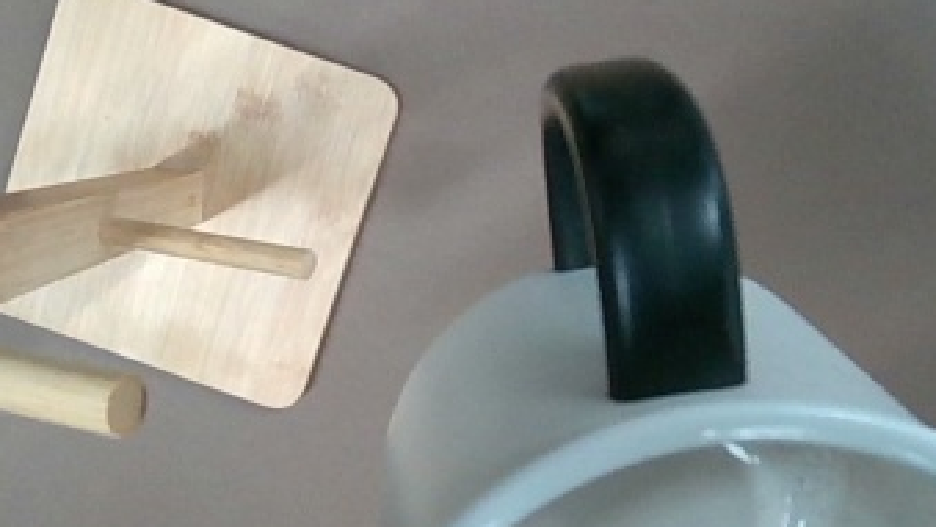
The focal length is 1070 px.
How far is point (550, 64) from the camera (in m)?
0.484
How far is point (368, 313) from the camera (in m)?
0.505
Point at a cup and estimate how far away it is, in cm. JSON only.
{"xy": [661, 509], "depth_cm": 19.5}
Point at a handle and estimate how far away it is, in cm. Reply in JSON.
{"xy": [636, 180], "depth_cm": 11.9}
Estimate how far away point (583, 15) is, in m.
0.480
